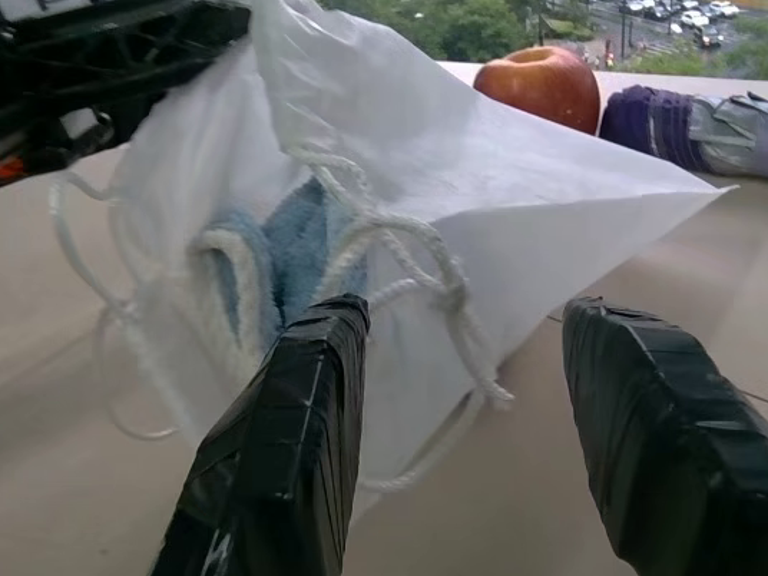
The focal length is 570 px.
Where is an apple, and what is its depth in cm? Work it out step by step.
Pixel: (545, 80)
Edges: (492, 61), (599, 99)
Size in the image = √((599 - 492)² + (99 - 61)²) = 114 px
True size ≈ 7.6 cm
Distance = focal length · true size / size in the image = 570 · 7.6 / 114 = 38.0 cm
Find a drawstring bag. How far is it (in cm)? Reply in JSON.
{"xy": [324, 164], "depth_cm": 15.6}
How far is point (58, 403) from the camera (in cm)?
26.3
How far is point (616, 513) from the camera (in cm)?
7.4
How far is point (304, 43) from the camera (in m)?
0.17
